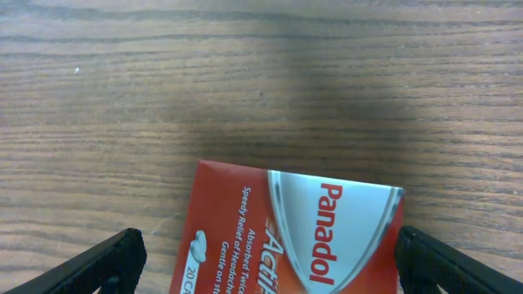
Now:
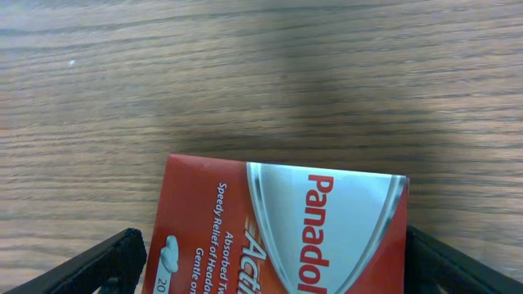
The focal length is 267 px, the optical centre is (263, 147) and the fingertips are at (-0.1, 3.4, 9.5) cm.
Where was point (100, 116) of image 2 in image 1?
[100, 119]
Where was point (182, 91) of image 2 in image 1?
[175, 102]
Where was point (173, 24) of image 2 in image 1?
[170, 41]
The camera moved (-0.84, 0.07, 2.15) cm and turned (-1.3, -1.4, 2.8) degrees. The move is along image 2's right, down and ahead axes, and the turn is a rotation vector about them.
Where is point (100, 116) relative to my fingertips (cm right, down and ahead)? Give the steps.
Match in image 1: (100, 119)
Lens distortion: small
Without the rotation = (100, 119) rotated by (1.3, 1.4, -2.8) degrees = (107, 121)
Shift in x = 107 - 100 = 7 px, too small to triangulate
Estimated depth ≈ 15.1 cm
Right of the camera ≈ -9.4 cm
Down from the camera ≈ -1.8 cm
From the fingertips = (right, down, depth) - fingertips = (-9.4, -1.8, 15.1) - (-0.1, 3.4, 9.5) = (-9.3, -5.2, 5.6) cm
Between the fingers? no
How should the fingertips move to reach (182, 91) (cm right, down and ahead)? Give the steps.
Match in image 1: (175, 102)
Lens distortion: small
Without the rotation = (175, 102) rotated by (1.3, 1.4, -2.8) degrees = (180, 100)
Shift in y = 100 - 91 = 9 px, too small to triangulate
Estimated depth ≈ 14.4 cm
Right of the camera = (x - centre x) · depth / focal length = (182 - 263) · 14.4 / 267 = -4.4 cm
Down from the camera = (y - centre y) · depth / focal length = (91 - 147) · 14.4 / 267 = -3.0 cm
From the fingertips = (right, down, depth) - fingertips = (-4.4, -3.0, 14.4) - (-0.1, 3.4, 9.5) = (-4.3, -6.4, 4.9) cm
Between the fingers? no
